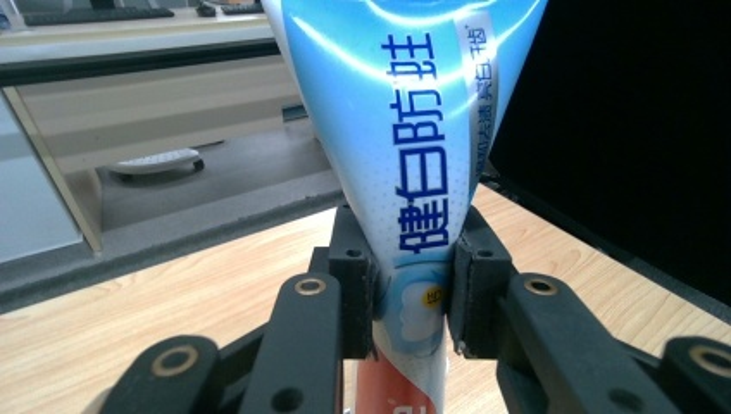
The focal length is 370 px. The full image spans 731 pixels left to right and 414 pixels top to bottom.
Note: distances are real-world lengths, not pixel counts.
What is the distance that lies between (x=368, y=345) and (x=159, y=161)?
6.430 feet

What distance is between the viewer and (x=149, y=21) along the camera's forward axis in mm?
1272

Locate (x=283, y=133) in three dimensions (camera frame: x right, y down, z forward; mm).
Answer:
(-497, -450, 2315)

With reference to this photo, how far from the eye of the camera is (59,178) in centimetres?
122.0

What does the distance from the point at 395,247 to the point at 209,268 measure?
400 millimetres

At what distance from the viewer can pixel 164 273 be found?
1.396ft

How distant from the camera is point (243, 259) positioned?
44.6 cm

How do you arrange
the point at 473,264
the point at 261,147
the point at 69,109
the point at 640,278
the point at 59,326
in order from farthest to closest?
the point at 261,147 > the point at 69,109 > the point at 640,278 > the point at 59,326 > the point at 473,264

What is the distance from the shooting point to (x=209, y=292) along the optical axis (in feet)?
1.317

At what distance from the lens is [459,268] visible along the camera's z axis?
8.4cm

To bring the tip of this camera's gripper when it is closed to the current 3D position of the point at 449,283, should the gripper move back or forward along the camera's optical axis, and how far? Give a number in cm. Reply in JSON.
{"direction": "back", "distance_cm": 2.4}

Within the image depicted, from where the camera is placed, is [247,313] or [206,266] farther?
[206,266]

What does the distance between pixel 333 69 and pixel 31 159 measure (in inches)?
58.78

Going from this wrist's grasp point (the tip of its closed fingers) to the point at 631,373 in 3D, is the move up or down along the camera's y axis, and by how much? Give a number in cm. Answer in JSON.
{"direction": "down", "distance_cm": 1.7}

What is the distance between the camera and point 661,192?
961 millimetres

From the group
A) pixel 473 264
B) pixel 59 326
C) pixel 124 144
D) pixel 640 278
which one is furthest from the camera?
pixel 124 144

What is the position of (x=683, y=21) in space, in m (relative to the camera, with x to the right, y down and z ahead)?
(0.702, -0.406, 0.815)

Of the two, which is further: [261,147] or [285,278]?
[261,147]

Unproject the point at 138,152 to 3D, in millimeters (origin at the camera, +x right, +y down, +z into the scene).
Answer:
(-798, -190, 1316)

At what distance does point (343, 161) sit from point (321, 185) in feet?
5.571

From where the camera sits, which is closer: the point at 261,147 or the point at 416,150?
the point at 416,150

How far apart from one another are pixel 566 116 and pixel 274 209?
1.141m

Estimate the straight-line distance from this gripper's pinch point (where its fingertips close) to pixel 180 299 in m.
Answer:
0.359

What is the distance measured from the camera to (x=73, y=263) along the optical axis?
1.323 metres

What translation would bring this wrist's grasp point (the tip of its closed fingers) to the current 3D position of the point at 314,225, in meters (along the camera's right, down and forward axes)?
(-0.077, 0.019, 0.389)

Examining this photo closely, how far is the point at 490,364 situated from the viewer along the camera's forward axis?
1.053ft

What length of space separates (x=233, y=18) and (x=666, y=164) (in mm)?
1396
